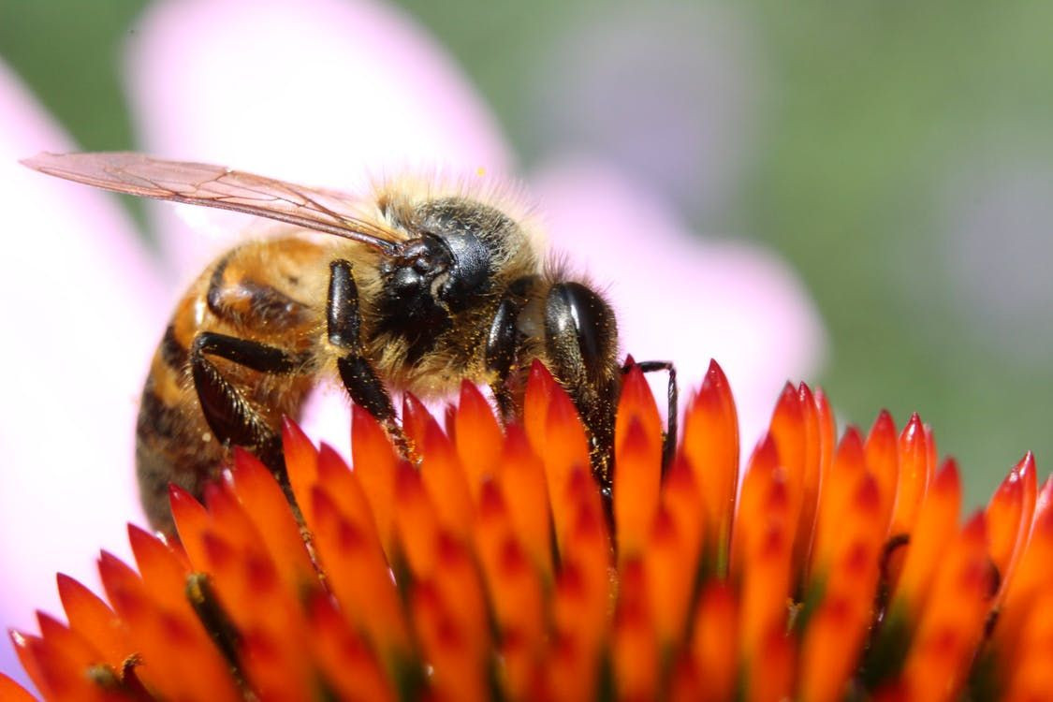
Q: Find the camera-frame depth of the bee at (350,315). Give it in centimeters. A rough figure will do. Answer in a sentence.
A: Seen from the camera, the bee at (350,315) lies at a depth of 5 cm.
